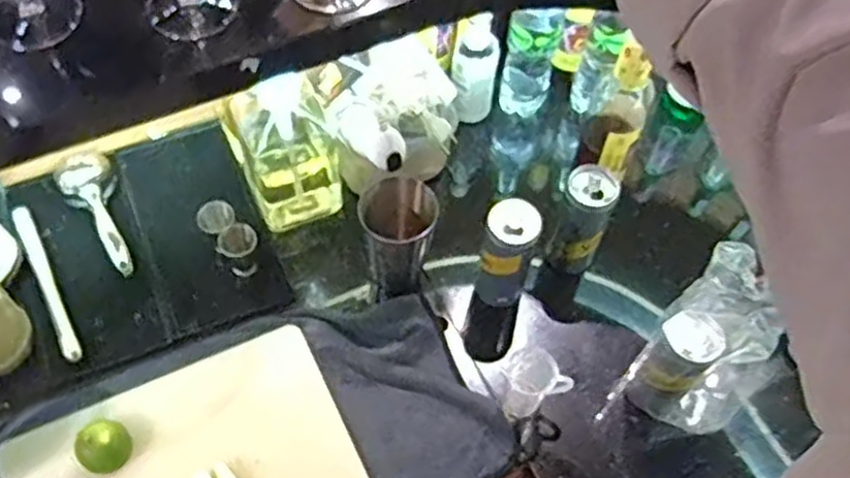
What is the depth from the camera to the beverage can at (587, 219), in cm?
86.4
